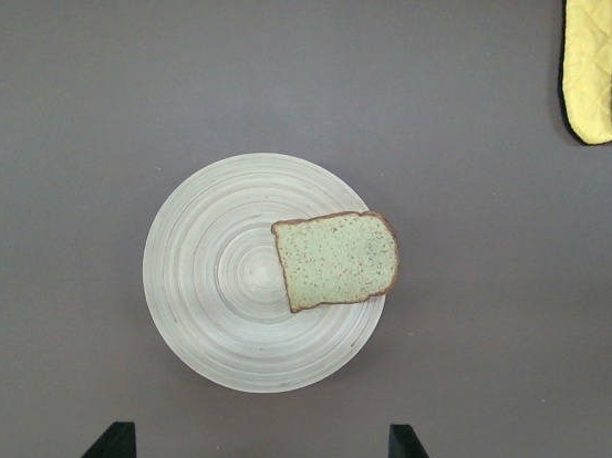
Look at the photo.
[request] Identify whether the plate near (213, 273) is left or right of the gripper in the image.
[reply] left
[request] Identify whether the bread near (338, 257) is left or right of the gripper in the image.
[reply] right
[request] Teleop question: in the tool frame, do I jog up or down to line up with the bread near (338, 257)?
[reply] up
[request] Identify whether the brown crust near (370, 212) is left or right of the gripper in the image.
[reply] right
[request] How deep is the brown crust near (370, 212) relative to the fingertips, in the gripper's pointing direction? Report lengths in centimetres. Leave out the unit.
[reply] 33.5
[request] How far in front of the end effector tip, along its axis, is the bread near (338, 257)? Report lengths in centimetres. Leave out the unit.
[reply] 35.0
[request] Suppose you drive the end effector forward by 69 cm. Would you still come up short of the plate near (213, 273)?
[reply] no
